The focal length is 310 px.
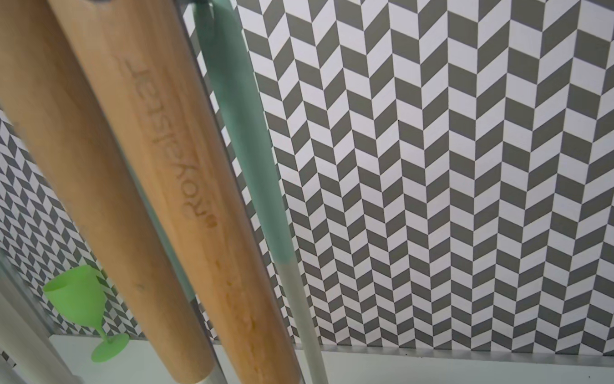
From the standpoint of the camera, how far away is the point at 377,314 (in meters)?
0.441

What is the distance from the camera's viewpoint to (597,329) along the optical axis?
1.255ft

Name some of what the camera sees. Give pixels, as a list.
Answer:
- wooden handle (202, 233)

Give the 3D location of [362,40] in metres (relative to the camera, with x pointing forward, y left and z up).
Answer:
(0.323, -0.051, 0.134)

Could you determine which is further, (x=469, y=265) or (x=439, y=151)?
(x=469, y=265)

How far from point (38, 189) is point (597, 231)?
0.798 m

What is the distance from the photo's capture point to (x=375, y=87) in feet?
1.101

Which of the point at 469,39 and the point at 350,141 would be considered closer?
the point at 469,39

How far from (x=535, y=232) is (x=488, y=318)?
0.400 ft

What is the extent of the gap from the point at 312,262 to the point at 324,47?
9.80 inches

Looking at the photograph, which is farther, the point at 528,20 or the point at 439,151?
the point at 439,151

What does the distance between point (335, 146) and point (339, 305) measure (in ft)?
0.724

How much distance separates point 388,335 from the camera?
450mm

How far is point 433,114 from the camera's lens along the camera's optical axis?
335mm

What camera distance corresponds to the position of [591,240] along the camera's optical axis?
350 millimetres

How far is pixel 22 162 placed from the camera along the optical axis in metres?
0.487

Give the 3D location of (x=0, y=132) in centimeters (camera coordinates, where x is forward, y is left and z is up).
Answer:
(47.2, 51.8, 9.4)

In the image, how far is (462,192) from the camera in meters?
0.357
